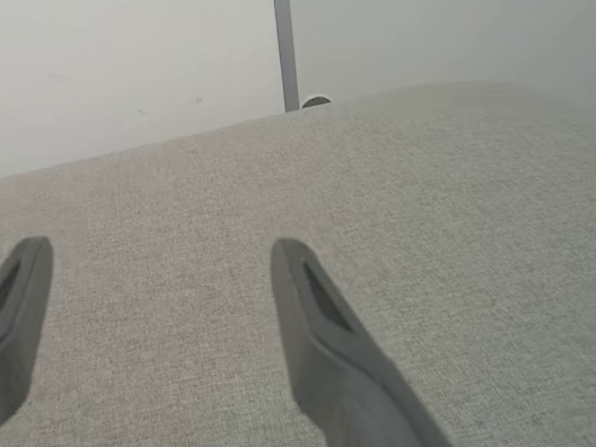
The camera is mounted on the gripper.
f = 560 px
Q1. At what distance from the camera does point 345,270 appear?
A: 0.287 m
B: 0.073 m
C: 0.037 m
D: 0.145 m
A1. A

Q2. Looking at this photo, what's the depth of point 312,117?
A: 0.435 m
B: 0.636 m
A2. A

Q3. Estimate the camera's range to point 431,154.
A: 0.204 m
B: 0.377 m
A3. B

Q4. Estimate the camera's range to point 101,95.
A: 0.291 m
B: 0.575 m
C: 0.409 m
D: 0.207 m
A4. B

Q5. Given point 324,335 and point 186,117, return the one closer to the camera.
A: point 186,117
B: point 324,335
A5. B

